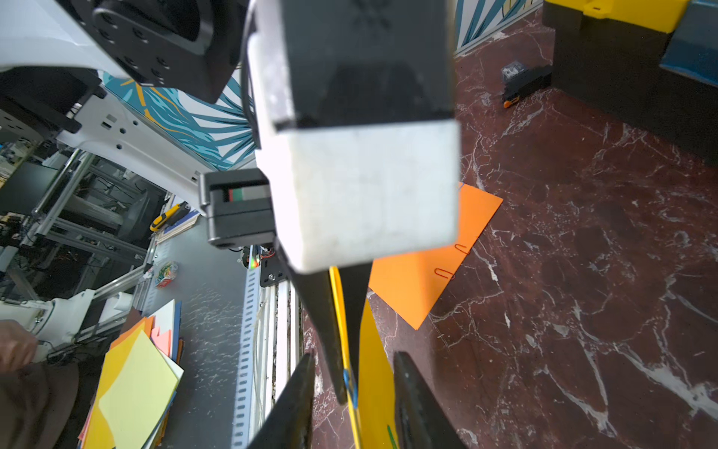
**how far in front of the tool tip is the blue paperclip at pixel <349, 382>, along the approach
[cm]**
Roughly 1.1cm.

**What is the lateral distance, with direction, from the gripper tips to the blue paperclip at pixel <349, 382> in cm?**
That's 0.2cm to the left.

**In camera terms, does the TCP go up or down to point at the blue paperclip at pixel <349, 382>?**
Go down.

